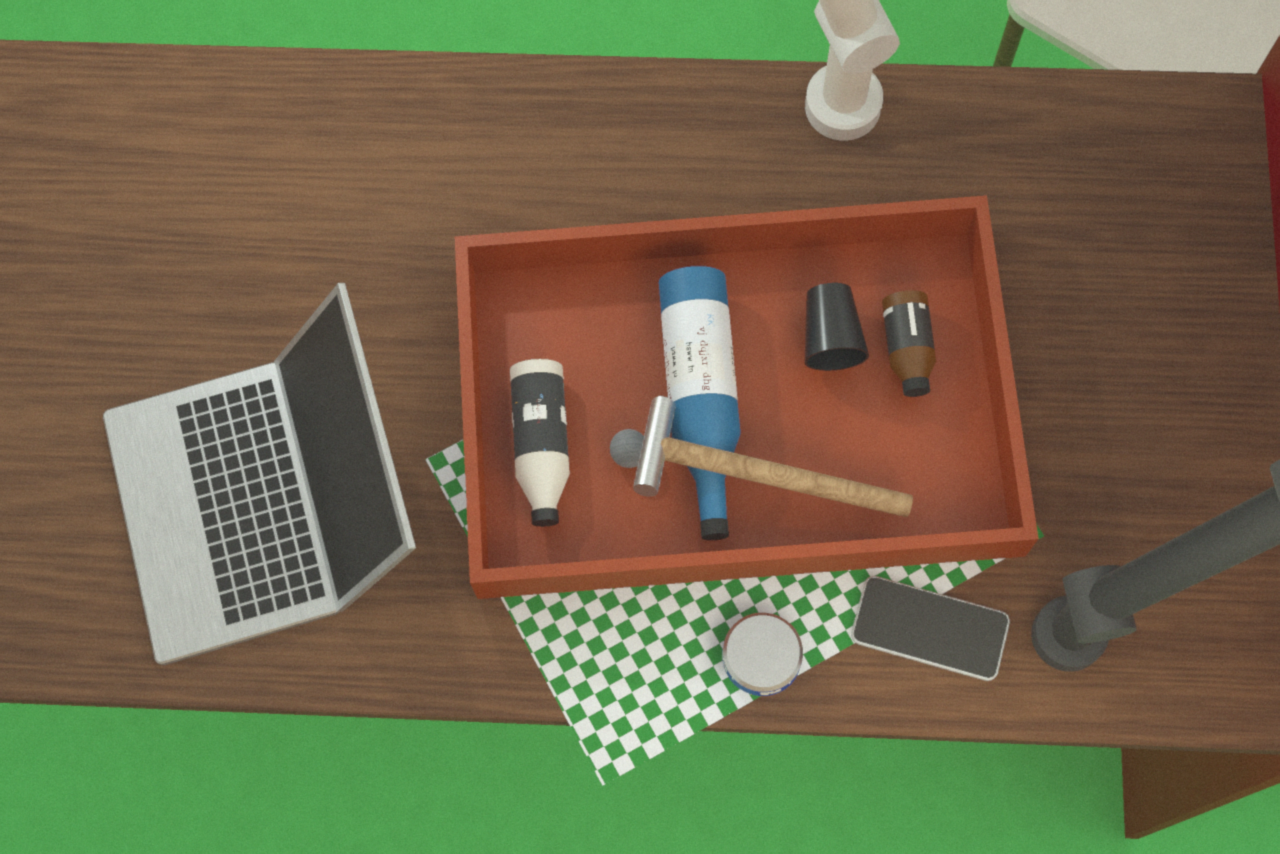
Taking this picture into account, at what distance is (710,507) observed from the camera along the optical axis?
74.98 inches

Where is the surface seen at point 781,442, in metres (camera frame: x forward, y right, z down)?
(1.981, 0.158, 0.017)

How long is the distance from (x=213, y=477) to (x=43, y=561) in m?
0.21

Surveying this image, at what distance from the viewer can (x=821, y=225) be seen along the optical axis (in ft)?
6.57

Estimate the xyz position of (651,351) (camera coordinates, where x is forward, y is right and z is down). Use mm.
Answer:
(2019, 13, -86)

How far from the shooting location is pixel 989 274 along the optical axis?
6.436 ft

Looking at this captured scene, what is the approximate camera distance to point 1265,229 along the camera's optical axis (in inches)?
80.80

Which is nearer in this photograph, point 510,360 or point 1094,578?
point 1094,578

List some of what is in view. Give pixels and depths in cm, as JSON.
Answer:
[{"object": "cup", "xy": [833, 329], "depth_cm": 194.9}, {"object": "bottle", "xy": [540, 436], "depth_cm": 192.7}]

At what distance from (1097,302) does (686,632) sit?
1.995 feet

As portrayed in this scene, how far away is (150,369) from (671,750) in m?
1.07

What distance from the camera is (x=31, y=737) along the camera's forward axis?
107.87 inches

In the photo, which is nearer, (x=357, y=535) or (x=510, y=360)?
(x=357, y=535)

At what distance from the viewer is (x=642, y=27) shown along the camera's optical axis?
3.11m

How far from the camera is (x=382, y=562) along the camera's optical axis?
1.83m

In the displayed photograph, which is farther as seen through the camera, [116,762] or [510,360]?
[116,762]

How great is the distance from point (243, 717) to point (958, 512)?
129.7 centimetres

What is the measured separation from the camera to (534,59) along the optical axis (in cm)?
214.5
